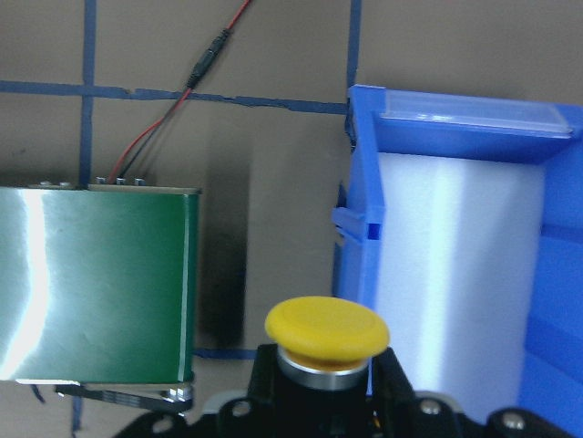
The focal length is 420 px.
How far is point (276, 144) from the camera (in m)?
0.394
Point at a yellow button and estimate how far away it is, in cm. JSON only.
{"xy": [324, 332], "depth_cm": 13.8}
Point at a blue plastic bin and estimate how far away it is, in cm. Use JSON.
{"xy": [397, 122], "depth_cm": 33.2}
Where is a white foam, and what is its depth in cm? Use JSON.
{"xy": [460, 234], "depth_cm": 38.2}
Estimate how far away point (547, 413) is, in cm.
36.1
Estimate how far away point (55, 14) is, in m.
0.372
